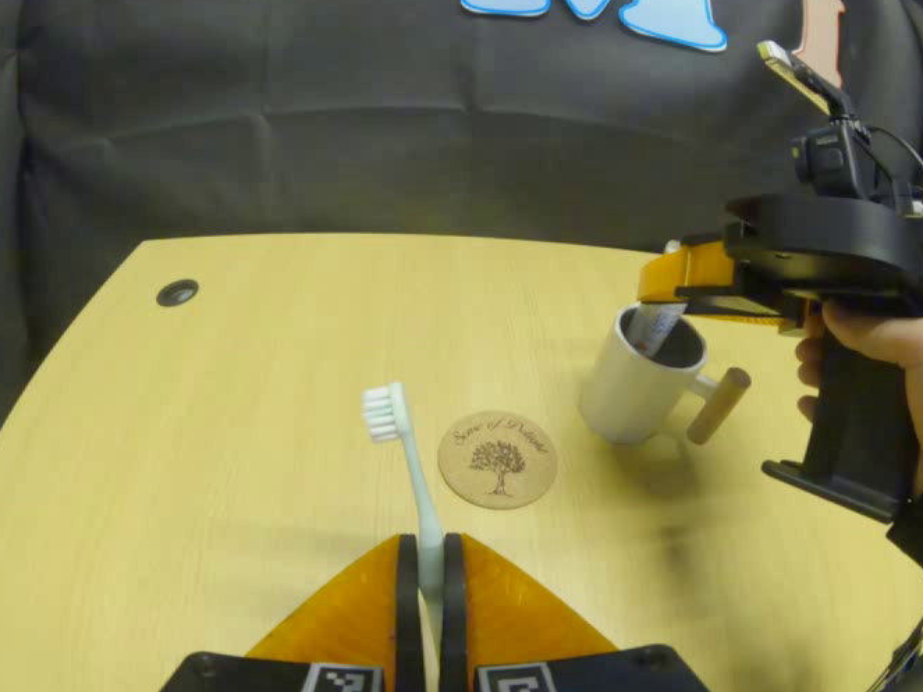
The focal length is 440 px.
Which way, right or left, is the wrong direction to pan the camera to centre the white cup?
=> left
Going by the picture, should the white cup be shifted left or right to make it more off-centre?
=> right
